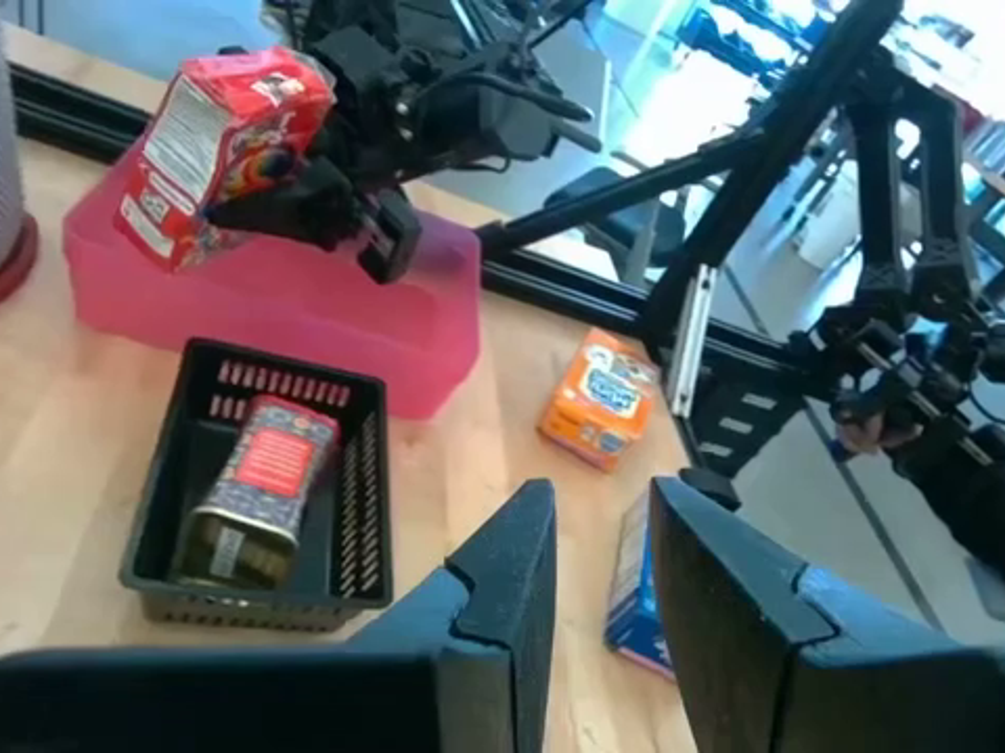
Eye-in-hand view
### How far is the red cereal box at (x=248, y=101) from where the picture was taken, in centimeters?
About 32.7cm

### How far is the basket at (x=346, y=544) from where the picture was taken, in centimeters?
About 36.0cm

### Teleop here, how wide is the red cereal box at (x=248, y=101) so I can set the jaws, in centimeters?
About 6.6cm

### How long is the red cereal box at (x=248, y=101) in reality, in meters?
About 0.134m

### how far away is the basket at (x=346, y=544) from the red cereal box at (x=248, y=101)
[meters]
About 0.229m

